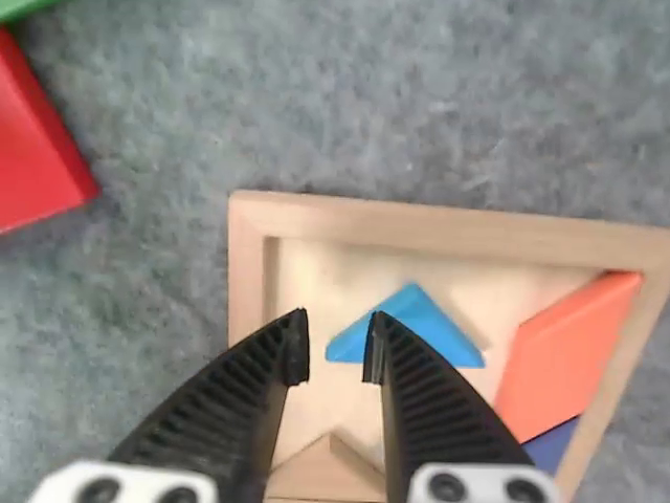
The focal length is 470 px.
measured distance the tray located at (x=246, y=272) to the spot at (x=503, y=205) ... 7 cm
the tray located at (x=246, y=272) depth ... 13 cm
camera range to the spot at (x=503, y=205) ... 13 cm
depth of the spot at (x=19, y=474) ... 18 cm
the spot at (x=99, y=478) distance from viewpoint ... 7 cm
